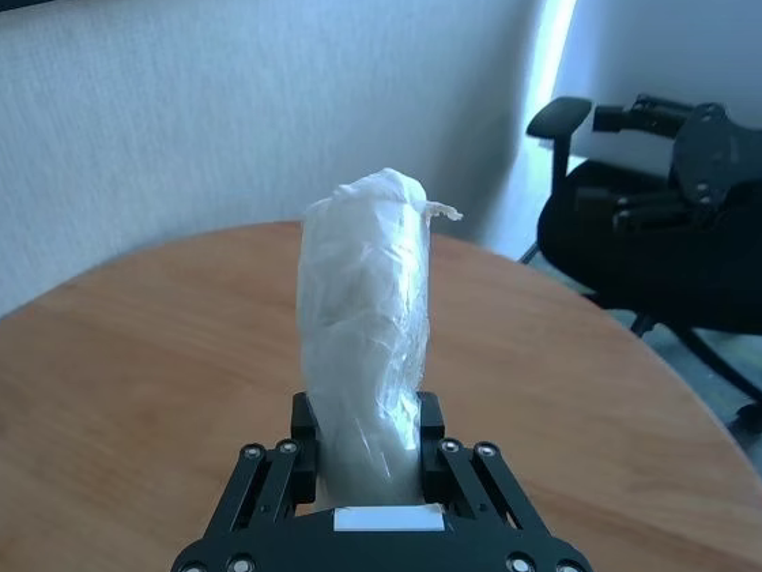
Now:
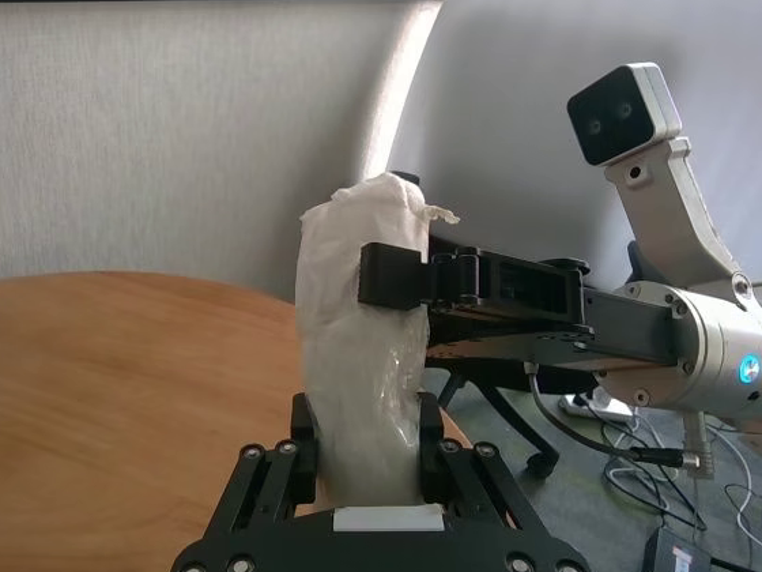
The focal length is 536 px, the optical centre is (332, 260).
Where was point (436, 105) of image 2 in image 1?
[610, 14]
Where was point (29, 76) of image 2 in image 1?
[202, 43]
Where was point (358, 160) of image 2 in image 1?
[520, 89]
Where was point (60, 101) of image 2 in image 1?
[230, 63]
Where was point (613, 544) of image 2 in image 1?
out of view
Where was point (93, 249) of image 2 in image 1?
[268, 203]
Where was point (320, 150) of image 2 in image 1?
[478, 83]
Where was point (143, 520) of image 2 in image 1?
hidden
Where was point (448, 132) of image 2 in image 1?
[627, 43]
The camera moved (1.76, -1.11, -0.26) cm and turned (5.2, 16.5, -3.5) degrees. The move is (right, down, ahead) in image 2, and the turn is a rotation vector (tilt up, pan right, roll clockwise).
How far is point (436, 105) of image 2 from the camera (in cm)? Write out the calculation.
In image 1: (610, 14)
Lens distortion: small
With the camera's turn undone = (610, 14) rotated by (-5.2, -16.5, 3.5) degrees = (440, 102)
Shift in x = 440 - 436 = 4 px, too small to triangulate
Depth: about 126.4 cm
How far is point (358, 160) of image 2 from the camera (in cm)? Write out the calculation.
In image 1: (520, 89)
Lens distortion: small
With the camera's turn undone = (520, 89) rotated by (-5.2, -16.5, 3.5) degrees = (364, 156)
Shift in x = 364 - 358 = 6 px, too small to triangulate
Depth: about 130.4 cm
